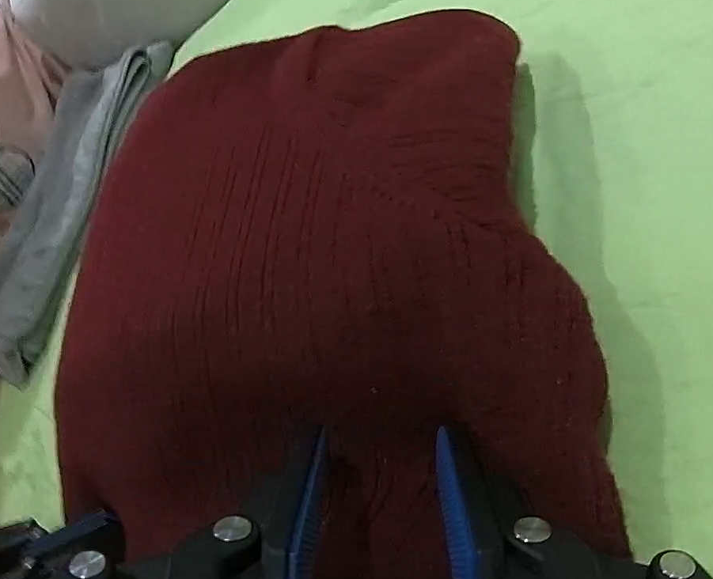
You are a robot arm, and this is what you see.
**Let me know how far beyond pixel (478, 482) pixel (593, 268) sits along the viewing direction. Tell me briefly.**
Behind pixel (478, 482), at a greater camera distance, sits pixel (593, 268), by 4 cm.

**Let me know how far beyond pixel (688, 400) pixel (384, 215) sits along the viewing direction. Tell me briefly.**
Behind pixel (688, 400), at a greater camera distance, sits pixel (384, 215), by 5 cm.

**Let me know how far beyond pixel (626, 190) pixel (455, 120) sits along the viewing direction. Tell me briefly.**
Behind pixel (626, 190), at a greater camera distance, sits pixel (455, 120), by 2 cm.

**Say how far pixel (593, 268) is from pixel (411, 107). Tell me briefly.**
In the real scene, pixel (593, 268) and pixel (411, 107) are separated by 8 cm, point to point.

**What's the depth to pixel (411, 107)? Tell me briefly.**
From where the picture was taken, pixel (411, 107) is about 16 cm away.

**Please compute the straight-line distance between pixel (626, 190) and pixel (478, 482). Tell me briefly.**
The estimated distance from pixel (478, 482) to pixel (626, 190) is 10 cm.

